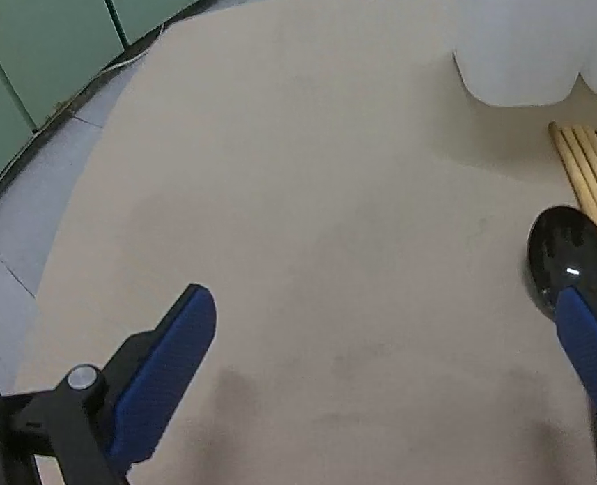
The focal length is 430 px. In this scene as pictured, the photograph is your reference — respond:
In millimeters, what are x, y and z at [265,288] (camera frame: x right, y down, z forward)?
(-13, 18, 167)

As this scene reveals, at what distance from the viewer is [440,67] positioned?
0.718ft

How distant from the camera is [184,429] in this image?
142 mm

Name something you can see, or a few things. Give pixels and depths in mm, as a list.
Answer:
- beige table (314, 169): 195 mm
- black spoon (570, 256): 136 mm

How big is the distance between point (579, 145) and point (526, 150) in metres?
0.029

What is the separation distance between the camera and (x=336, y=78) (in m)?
0.230

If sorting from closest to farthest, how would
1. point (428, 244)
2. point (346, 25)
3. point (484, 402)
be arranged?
point (484, 402) < point (428, 244) < point (346, 25)

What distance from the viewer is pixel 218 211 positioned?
0.635 ft

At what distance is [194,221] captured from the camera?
0.635 feet

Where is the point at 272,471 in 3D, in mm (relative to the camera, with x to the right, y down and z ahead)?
(-12, 76, 129)

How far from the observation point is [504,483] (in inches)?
4.30

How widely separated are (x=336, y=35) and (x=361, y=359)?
206 mm

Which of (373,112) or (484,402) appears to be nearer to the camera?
(484,402)

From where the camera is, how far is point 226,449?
13.6 cm

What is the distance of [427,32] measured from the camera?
0.240 m

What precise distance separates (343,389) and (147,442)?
0.250ft

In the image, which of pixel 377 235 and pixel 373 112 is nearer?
pixel 377 235

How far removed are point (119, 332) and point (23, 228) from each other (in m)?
1.053
